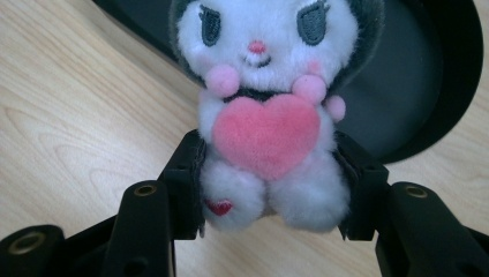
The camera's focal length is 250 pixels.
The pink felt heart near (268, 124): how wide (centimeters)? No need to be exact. Approximately 3 centimeters
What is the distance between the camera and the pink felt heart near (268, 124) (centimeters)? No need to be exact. Approximately 6 centimeters
